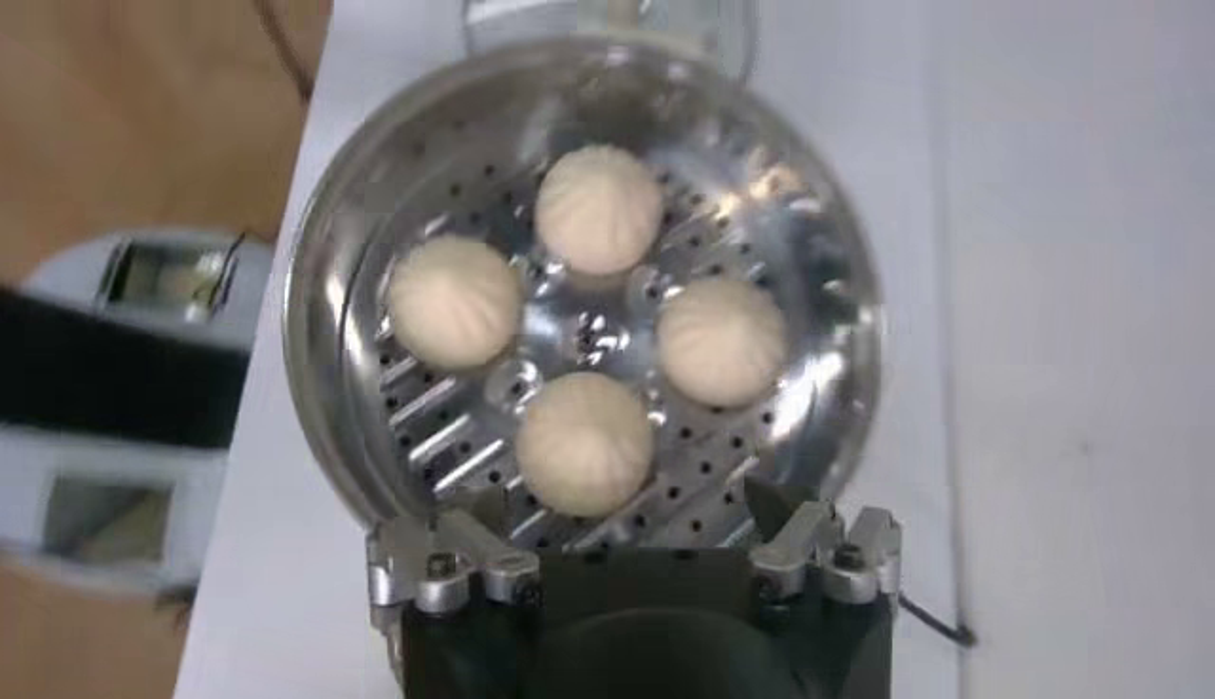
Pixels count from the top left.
Query: What's the range from the camera to the pale dough near (x=583, y=445) in cm? Round it.
Result: 31
Query: how wide would u say the pale dough near (x=583, y=445) is
In cm, please. Round it.
Result: 7
